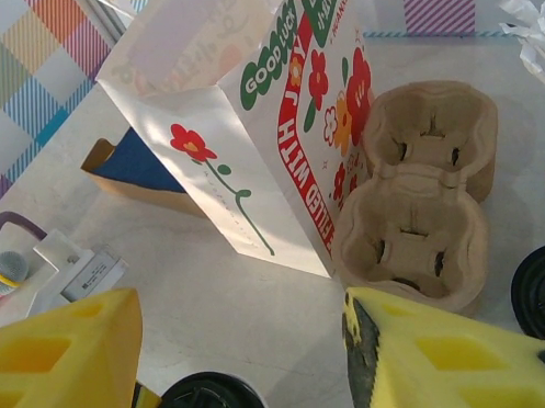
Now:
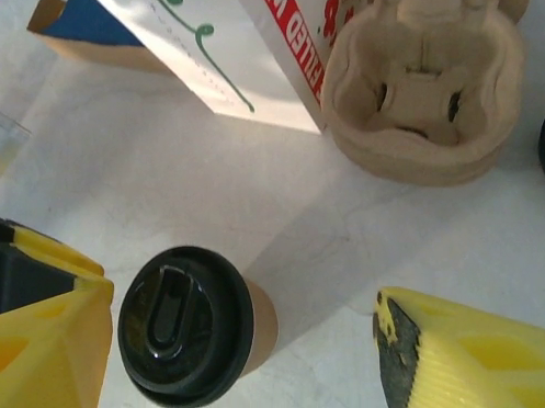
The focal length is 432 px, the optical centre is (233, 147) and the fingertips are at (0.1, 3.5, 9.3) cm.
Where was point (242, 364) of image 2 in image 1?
out of view
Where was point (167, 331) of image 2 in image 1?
out of view
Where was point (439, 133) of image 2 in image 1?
[428, 285]
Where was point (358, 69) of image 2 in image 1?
[361, 229]
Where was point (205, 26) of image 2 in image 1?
[244, 191]
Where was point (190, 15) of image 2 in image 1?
[234, 182]
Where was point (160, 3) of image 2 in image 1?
[212, 172]
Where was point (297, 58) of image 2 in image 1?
[313, 217]
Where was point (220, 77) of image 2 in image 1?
[250, 227]
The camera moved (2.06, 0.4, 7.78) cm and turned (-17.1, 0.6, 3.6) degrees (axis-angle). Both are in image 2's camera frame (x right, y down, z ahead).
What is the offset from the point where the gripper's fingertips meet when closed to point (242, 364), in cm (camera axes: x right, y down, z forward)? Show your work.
Match in image 1: out of view, so can't triangulate
Depth: about 23.0 cm
Right of the camera = (x - centre x) * depth / focal length = (242 - 233) * 23.0 / 432 = 0.5 cm
Down from the camera = (y - centre y) * depth / focal length = (364 - 147) * 23.0 / 432 = 11.6 cm
Offset = (right, down, depth) - fingertips = (0.5, 11.6, 23.0) - (0.1, 3.5, 9.3) = (0.4, 8.1, 13.7) cm
Between the fingers? no
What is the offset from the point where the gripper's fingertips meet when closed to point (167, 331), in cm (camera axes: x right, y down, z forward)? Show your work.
Match in image 1: out of view, so can't triangulate
Depth: about 23.9 cm
Right of the camera = (x - centre x) * depth / focal length = (167 - 233) * 23.9 / 432 = -3.7 cm
Down from the camera = (y - centre y) * depth / focal length = (331 - 147) * 23.9 / 432 = 10.2 cm
Offset = (right, down, depth) - fingertips = (-3.7, 10.2, 23.9) - (0.1, 3.5, 9.3) = (-3.8, 6.7, 14.6) cm
Between the fingers? no
